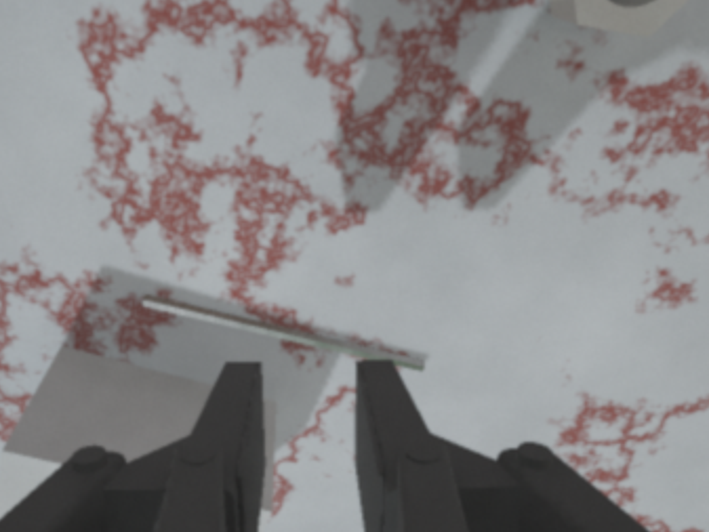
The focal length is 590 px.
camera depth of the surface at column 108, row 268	152 mm
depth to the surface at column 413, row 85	137 mm
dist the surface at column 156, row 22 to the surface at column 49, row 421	99 mm
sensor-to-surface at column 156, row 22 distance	125 mm
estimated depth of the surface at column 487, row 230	157 mm
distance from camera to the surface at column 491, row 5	131 mm
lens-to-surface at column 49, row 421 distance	140 mm
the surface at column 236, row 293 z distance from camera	160 mm
